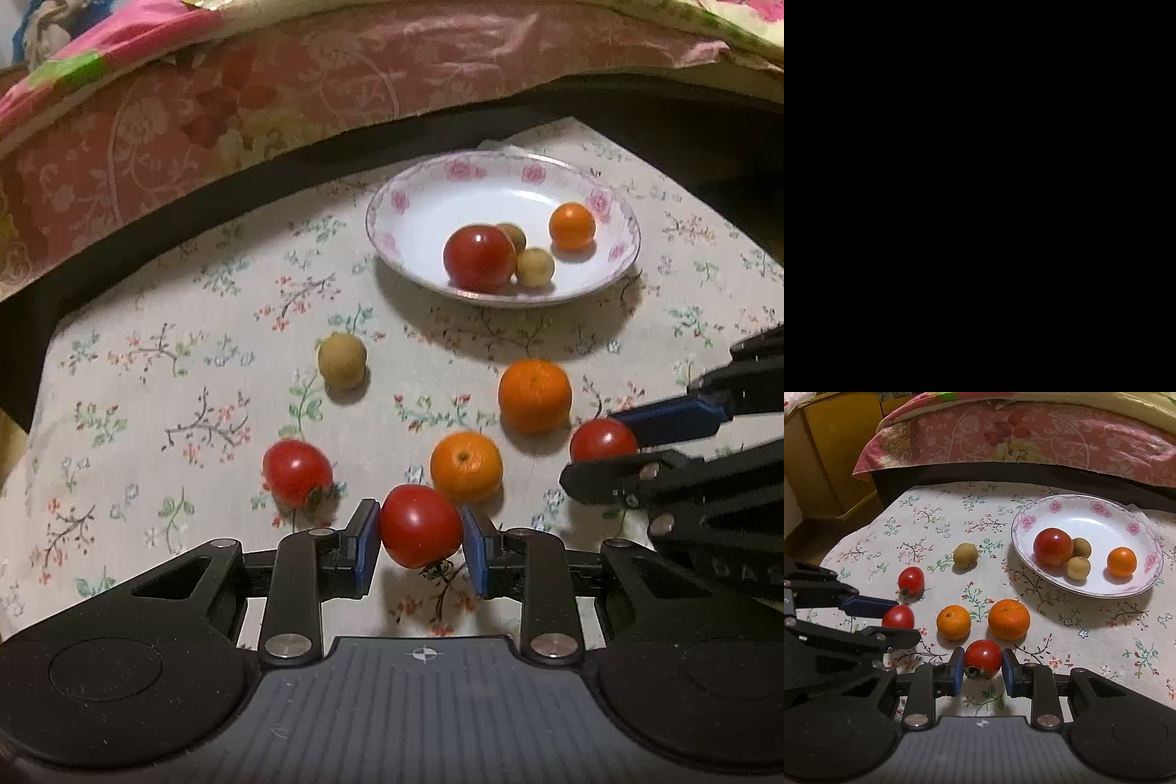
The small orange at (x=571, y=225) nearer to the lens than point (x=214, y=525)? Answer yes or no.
No
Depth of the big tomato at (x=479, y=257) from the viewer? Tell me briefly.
Looks like 240 mm.
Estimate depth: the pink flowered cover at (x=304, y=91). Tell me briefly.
Maybe 303 mm.
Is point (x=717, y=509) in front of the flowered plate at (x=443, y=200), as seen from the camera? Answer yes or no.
Yes
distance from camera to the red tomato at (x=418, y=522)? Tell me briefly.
Close to 137 mm.
